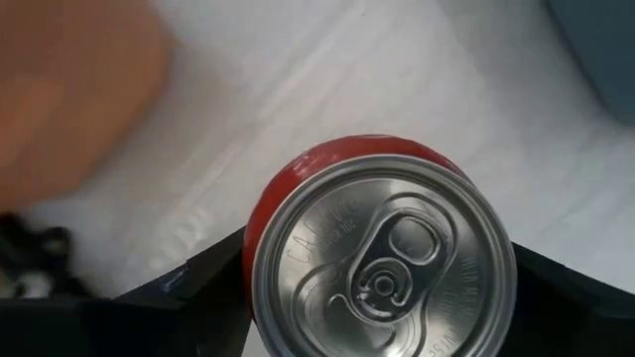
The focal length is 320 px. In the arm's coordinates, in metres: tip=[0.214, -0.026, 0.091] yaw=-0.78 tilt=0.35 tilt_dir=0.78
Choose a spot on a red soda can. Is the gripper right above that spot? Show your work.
Red soda can: pixel (382, 252)
Spot straight below the gripper: (349, 237)
Error right in the image ≈ 0.004 m
Error up in the image ≈ 0.004 m
Image right, in the arm's axes = (cos(yaw), sin(yaw)) = (cos(-0.78), sin(-0.78)) = (0.711, -0.703)
Image up, in the arm's axes = (-sin(yaw), cos(yaw)) = (0.703, 0.711)
Move = error right * image right + error up * image up = 0.004 * (0.711, -0.703) + 0.004 * (0.703, 0.711) = (0.006, 0.000) m
New position = tip + move = (0.214, -0.026) + (0.006, 0.000) = (0.220, -0.026) m
Length of the move = sqrt(0.006^2 + 0.000^2) = 0.006 m
Lined up (within 0.02 m)? 0.006 < 0.02, so yes
